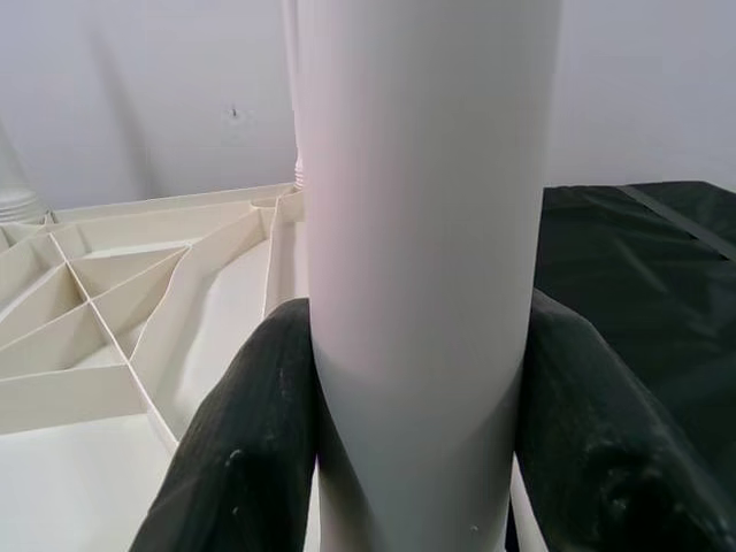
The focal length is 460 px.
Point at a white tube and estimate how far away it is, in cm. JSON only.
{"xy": [426, 92], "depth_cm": 5.6}
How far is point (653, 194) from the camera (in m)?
0.58
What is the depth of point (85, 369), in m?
0.23
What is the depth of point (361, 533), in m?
0.07
